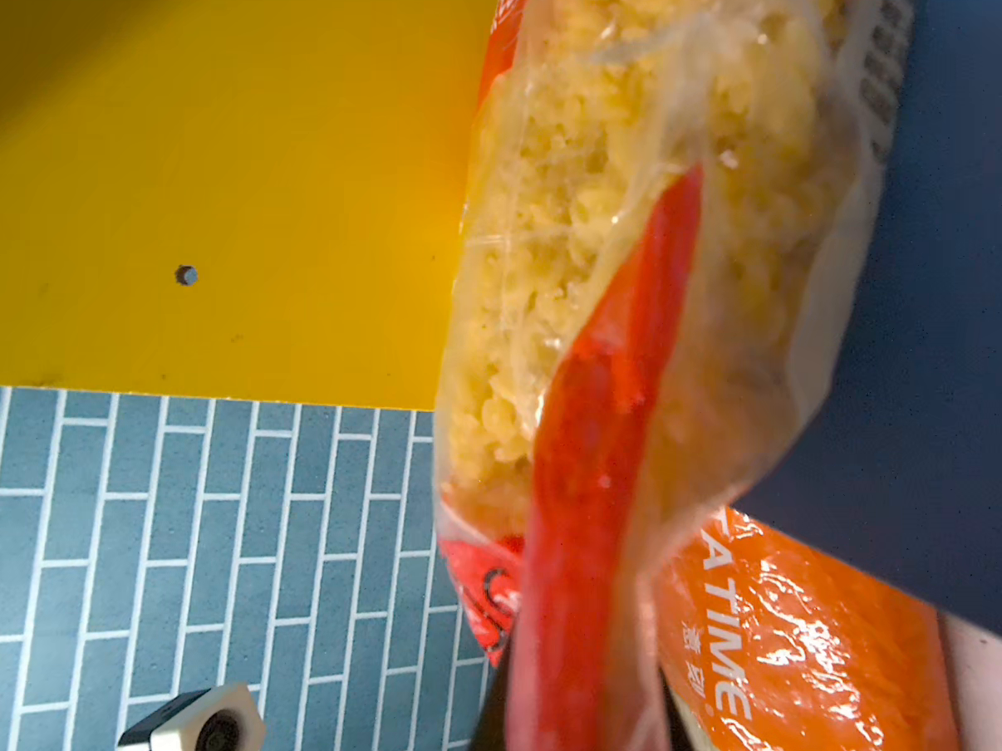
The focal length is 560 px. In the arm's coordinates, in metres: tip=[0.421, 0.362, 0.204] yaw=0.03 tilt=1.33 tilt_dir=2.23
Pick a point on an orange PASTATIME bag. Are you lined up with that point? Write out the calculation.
Orange PASTATIME bag: pixel (803, 658)
Going straight down, the gripper lands at: (772, 622)
Gap right in the picture ≈ -0.087 m, after correcting for the viewing angle (in raw pixels, the point is right of the landing spot)
Gap up in the picture ≈ -0.016 m
Picture right, in the arm's axes = (cos(yaw), sin(yaw)) = (cos(0.03), sin(0.03)) = (1.000, 0.030)
Picture up, in the arm's axes = (-sin(yaw), cos(yaw)) = (-0.030, 1.000)
Move = gap right * picture right + gap up * picture up = -0.087 * (1.000, 0.030) + (-0.016) * (-0.030, 1.000) = (-0.087, -0.019) m
Goal = tip + move = (0.421, 0.362) + (-0.087, -0.019) = (0.334, 0.343) m
Distance to move = sqrt((-0.087)^2 + (-0.019)^2) = 0.089 m
Lined up (within 0.02 m)? 0.089 >= 0.02, so no
